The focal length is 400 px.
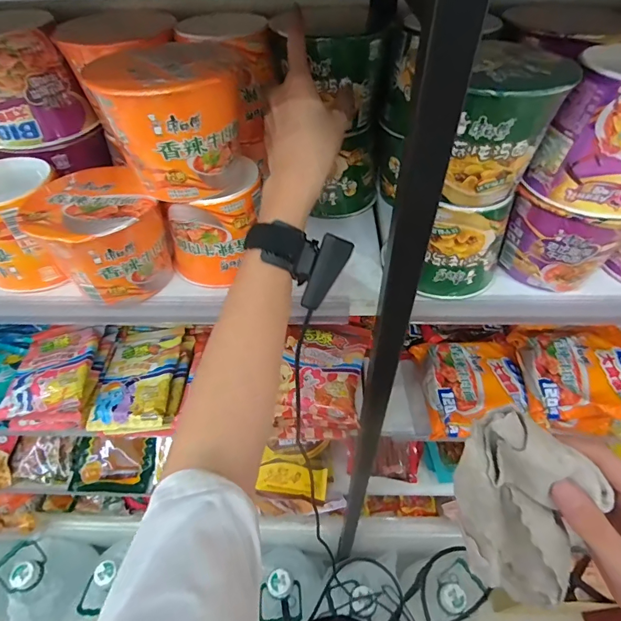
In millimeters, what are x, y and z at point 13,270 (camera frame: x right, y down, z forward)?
(-327, -44, 437)

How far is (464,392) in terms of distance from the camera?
0.60 metres

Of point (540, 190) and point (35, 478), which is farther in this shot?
point (35, 478)

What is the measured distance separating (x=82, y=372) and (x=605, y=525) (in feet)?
2.04

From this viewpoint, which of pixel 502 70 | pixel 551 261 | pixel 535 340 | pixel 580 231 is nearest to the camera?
pixel 502 70

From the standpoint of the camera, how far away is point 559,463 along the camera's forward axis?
0.26 metres

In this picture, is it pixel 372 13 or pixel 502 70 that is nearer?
pixel 502 70

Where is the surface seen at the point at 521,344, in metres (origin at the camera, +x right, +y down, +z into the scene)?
(0.335, 0.054, 0.629)

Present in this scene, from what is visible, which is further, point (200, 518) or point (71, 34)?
point (71, 34)

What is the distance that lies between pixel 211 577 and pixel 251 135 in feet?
1.43

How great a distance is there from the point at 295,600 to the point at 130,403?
2.460ft

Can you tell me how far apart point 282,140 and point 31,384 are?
0.52m

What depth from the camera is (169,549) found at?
0.704 ft

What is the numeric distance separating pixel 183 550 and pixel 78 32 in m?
0.57

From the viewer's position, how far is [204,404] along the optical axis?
0.29m

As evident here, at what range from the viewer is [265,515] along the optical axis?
1070mm

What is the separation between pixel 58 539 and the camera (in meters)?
1.10

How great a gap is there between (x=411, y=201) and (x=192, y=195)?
20.8 cm

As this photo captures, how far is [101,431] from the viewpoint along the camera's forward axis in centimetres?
59.5

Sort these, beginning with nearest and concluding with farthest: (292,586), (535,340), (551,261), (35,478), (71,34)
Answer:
(551,261) → (71,34) → (535,340) → (35,478) → (292,586)

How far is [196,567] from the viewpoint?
21.1cm

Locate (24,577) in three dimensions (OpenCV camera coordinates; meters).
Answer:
(-0.743, 0.693, 1.030)

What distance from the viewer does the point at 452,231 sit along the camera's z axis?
384 mm
